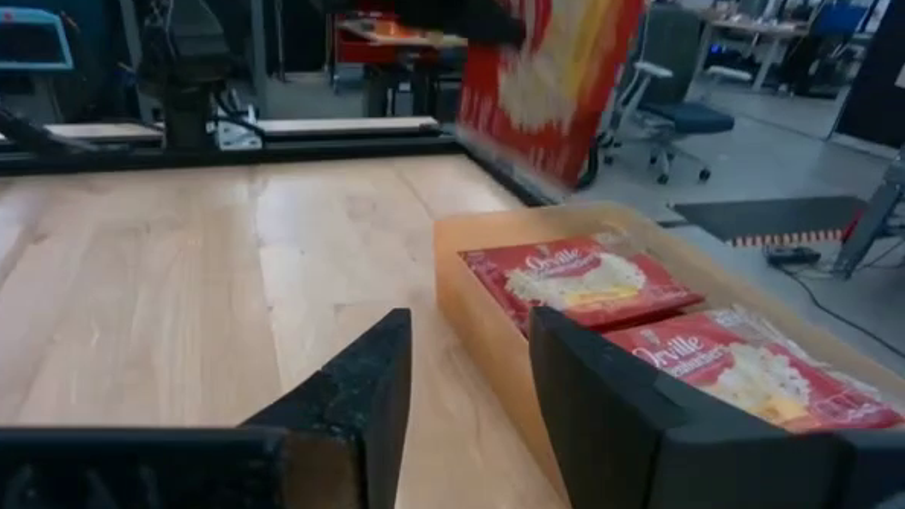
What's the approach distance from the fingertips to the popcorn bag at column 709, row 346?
About 15.7 cm.
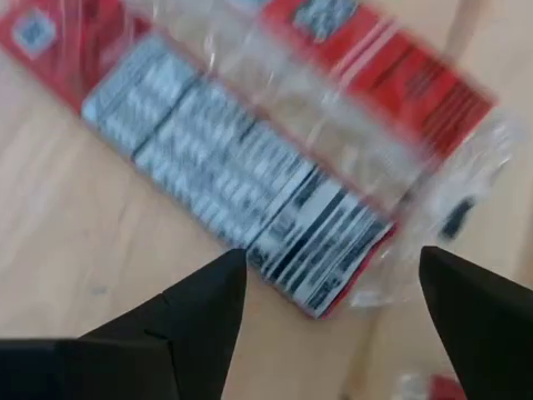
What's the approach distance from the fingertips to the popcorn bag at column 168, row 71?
About 4.1 cm.
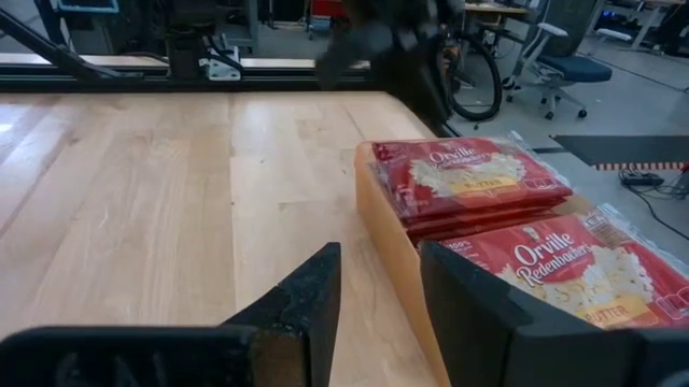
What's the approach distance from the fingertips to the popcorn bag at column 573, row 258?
About 12.0 cm.
